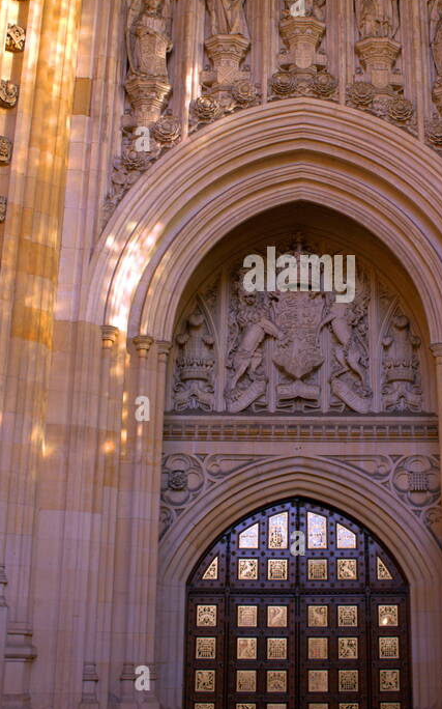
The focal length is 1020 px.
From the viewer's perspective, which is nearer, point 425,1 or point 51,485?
point 51,485

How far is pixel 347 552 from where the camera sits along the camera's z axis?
14615mm

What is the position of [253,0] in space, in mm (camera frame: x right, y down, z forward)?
(499, -5484, 15621)

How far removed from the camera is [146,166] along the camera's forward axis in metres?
14.5

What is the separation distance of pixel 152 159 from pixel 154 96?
984 millimetres

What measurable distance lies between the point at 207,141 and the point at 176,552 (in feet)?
19.0

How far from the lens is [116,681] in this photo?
1270 cm

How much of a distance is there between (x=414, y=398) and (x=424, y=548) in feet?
7.30

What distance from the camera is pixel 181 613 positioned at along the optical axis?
14.2 m

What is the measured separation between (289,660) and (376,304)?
17.7 ft

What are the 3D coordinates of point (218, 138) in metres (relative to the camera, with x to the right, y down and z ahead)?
(-0.02, -3.10, 14.55)

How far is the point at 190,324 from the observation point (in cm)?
1556

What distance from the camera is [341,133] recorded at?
14.6 metres

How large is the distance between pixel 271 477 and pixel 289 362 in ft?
5.63

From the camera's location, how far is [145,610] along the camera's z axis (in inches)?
514

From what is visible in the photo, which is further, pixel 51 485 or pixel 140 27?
pixel 140 27

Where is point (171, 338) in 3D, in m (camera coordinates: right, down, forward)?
(-0.67, -0.23, 14.10)

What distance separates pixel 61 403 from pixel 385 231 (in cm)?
517

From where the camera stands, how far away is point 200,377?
15.2m

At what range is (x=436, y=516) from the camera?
558 inches
